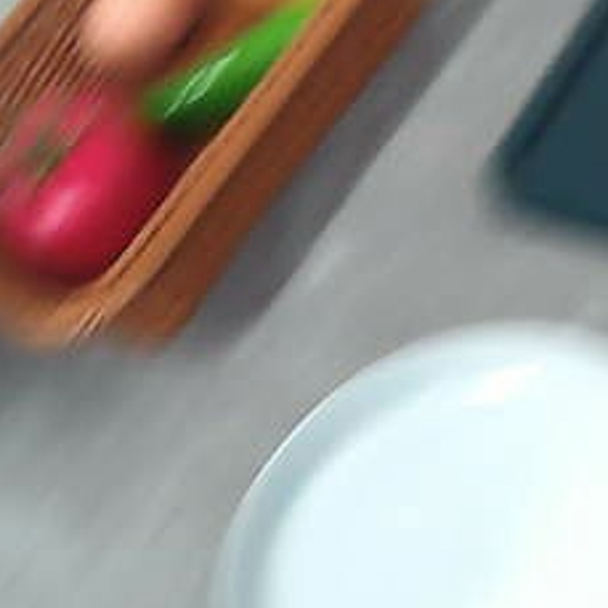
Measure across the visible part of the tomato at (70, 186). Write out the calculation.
Actual size ≈ 8.0 cm
Endpoints: (14, 258), (129, 112)
Apparent size = √((129 - 14)² + (258 - 112)²) = 186 px
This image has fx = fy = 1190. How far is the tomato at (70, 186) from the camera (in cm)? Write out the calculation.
Depth = focal length × actual size / apparent size = 1190 × 8.0 / 186 = 51.2 cm
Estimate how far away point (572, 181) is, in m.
0.484
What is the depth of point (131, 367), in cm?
53.8
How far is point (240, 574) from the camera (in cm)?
44.2
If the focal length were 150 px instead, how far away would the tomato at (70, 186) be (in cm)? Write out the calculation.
Depth = focal length × actual size / apparent size = 150 × 8.0 / 186 = 6.5 cm
